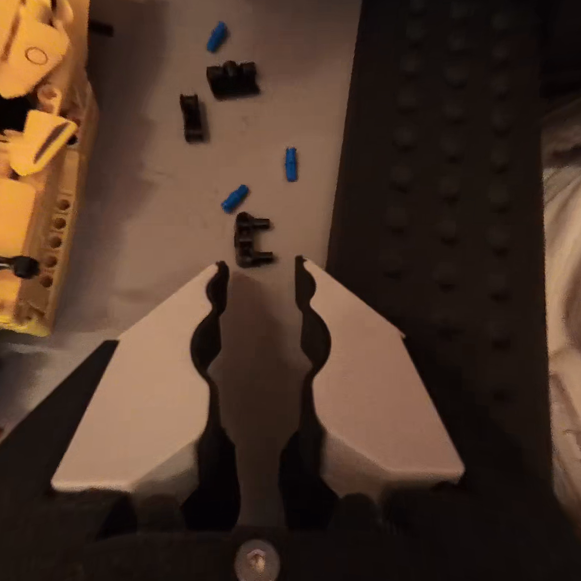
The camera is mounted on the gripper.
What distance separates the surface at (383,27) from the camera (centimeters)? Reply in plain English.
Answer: The surface at (383,27) appears at a camera distance of 20.9 cm.
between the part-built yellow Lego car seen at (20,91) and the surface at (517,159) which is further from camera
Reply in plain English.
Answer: Measured from the camera, the farther of the part-built yellow Lego car seen at (20,91) and the surface at (517,159) is the surface at (517,159).
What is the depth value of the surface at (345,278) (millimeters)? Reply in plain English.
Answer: In this image, the depth of the surface at (345,278) is roughly 165 mm.
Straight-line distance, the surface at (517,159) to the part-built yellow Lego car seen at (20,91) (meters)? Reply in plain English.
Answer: The actual distance between the surface at (517,159) and the part-built yellow Lego car seen at (20,91) is close to 0.209 m.
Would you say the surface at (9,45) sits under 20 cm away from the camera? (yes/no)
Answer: yes
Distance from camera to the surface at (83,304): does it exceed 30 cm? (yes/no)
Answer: no
